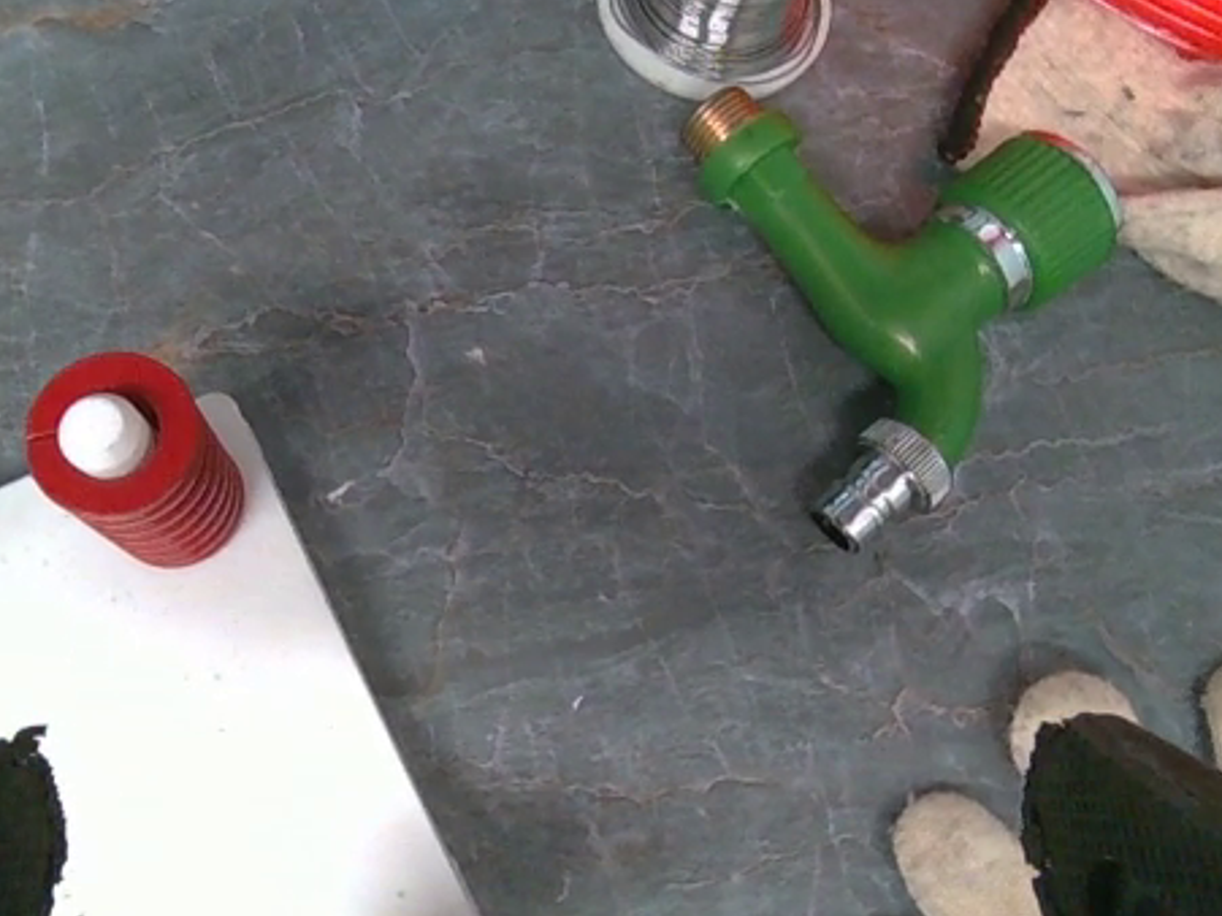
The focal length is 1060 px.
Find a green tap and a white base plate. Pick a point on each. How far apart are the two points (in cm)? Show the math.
Green tap: at (1025, 223), depth ~ 24.0 cm
White base plate: at (258, 860), depth ~ 21.2 cm
Difference across the image ~ 21.6 cm
Depth difference = 24.0 - 21.2 = 2.8 cm
Straight-line distance = sqrt(difference across the image**2 + depth difference**2) = sqrt(21.6**2 + 2.8**2) = 21.8 cm
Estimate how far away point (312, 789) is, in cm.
21.6
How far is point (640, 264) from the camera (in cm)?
26.7
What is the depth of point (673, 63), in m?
0.278
